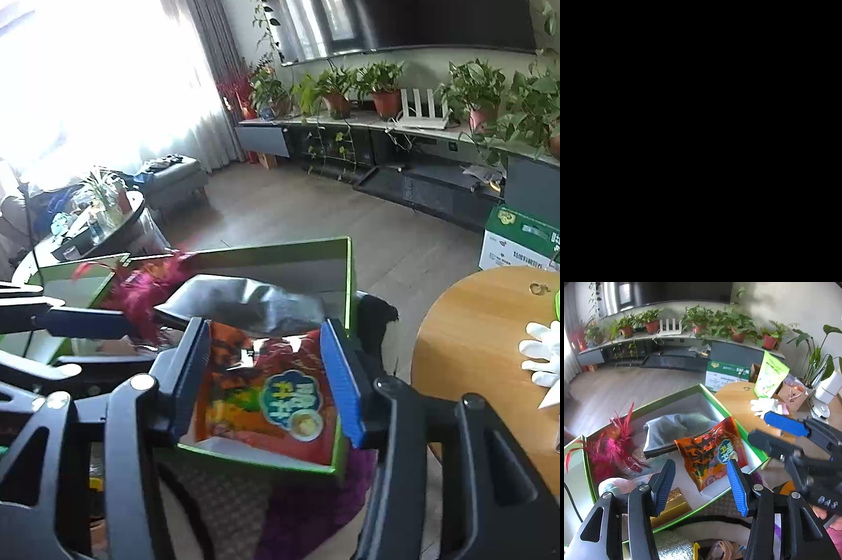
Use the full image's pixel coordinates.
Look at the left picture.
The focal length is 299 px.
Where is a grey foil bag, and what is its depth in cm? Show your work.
Pixel: (245, 303)
Edges: (168, 298), (326, 315)
Span in the image = √((326 − 168)² + (315 − 298)²) = 159 px
Real span ≈ 13.6 cm
Distance = focal length × real span / span in the image = 299 × 13.6 / 159 = 25.6 cm
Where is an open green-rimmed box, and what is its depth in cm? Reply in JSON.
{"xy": [265, 251], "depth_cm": 30.2}
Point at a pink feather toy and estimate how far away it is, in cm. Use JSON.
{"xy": [148, 289], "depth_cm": 28.9}
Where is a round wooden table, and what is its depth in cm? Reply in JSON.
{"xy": [482, 322], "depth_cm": 33.1}
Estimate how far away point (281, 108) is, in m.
1.898
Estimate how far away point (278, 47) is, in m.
1.751
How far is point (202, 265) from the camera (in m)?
0.309
